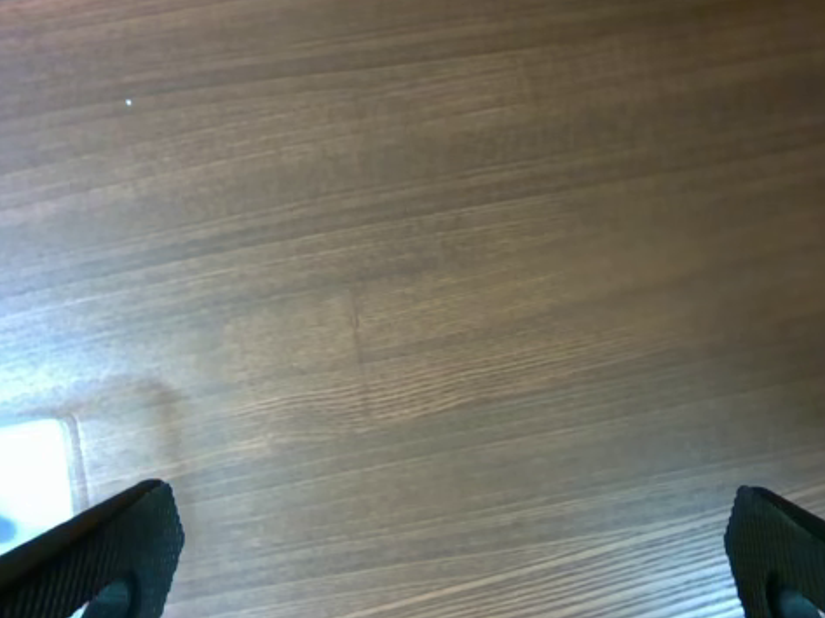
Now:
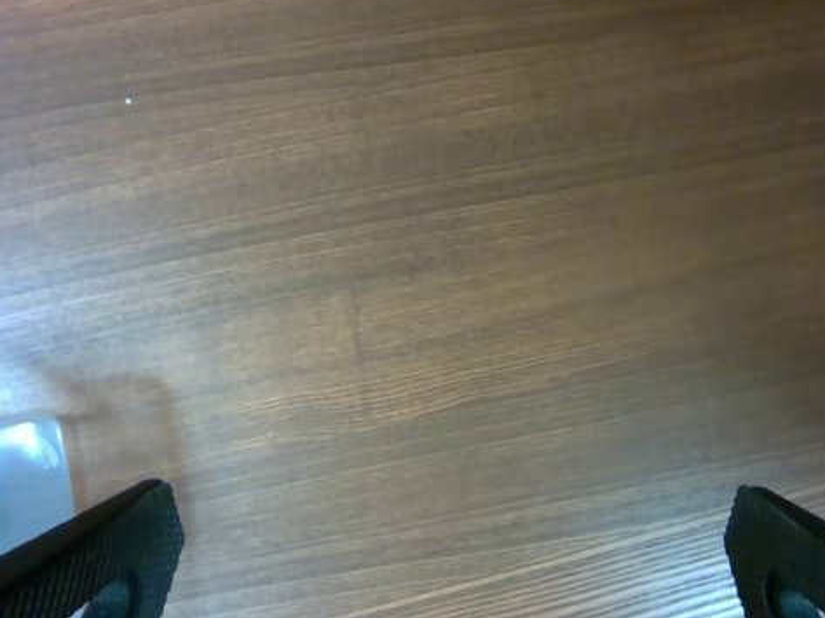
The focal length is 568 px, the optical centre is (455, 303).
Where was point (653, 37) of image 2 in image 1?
[653, 38]
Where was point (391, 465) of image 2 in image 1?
[392, 465]
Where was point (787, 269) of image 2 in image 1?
[787, 270]
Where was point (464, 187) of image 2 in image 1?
[465, 188]
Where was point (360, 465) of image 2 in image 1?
[360, 465]
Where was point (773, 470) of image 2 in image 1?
[774, 471]
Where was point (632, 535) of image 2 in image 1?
[632, 535]
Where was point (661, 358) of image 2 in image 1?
[662, 359]
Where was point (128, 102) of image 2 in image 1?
[128, 103]
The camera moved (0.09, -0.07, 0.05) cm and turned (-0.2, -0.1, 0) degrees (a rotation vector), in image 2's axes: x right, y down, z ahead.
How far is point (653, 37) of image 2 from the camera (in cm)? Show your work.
In image 1: (653, 38)
Lens distortion: small
Corrected for the turn = (653, 38) rotated by (0.2, 0.1, 0) degrees = (654, 35)
Disparity in y = 35 - 37 = -2 px, too small to triangulate
Depth ≈ 45.2 cm
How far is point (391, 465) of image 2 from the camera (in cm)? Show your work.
In image 1: (392, 465)
Lens distortion: small
Corrected for the turn = (392, 465) rotated by (0.2, 0.1, 0) degrees = (393, 463)
Disparity in x = 393 - 391 = 2 px, too small to triangulate
Depth ≈ 40.1 cm
